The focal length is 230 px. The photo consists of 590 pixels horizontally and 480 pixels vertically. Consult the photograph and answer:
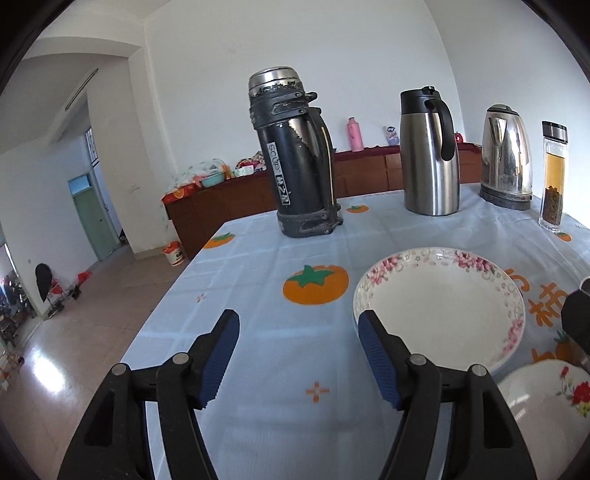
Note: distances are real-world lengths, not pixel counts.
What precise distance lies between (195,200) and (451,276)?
242.6 centimetres

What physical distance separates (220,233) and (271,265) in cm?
27.4

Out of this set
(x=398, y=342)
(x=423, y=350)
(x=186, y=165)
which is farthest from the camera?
(x=186, y=165)

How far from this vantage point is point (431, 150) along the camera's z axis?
0.34 metres

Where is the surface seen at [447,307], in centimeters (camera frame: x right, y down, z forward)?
(15.7, 5.6, 19.4)

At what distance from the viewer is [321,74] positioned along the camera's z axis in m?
1.80

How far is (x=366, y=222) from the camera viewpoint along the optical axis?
0.43m

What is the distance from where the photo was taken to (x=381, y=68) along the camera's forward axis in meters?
1.67

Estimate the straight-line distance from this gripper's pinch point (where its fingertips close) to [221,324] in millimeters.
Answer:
47

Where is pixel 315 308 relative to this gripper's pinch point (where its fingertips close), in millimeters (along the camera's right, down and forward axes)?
(22, 29, 128)

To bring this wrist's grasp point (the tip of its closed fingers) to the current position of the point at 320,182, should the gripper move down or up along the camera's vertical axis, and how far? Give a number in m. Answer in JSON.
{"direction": "up", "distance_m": 0.163}

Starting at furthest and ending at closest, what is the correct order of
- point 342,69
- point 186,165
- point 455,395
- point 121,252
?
1. point 121,252
2. point 186,165
3. point 342,69
4. point 455,395

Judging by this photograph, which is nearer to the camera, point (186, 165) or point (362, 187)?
point (362, 187)

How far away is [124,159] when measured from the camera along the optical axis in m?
2.40

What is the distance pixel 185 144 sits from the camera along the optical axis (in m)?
2.32

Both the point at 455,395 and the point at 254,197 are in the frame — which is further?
the point at 254,197

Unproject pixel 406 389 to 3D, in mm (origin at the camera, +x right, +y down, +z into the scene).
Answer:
(37, 46, 61)

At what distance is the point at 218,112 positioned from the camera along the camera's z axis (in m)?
2.10

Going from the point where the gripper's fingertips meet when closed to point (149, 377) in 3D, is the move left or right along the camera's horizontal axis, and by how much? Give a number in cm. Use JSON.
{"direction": "left", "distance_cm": 5.6}

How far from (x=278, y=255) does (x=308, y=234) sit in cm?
7.4

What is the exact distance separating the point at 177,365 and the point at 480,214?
0.52 m

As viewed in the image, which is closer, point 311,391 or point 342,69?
point 311,391

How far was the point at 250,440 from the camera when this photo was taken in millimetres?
132

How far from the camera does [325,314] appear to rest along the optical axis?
0.25 meters

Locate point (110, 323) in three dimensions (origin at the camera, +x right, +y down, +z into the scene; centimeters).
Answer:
(-200.2, 73.9, 173.1)

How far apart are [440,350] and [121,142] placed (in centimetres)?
383.9

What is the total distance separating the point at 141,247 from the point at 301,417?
3.98 meters
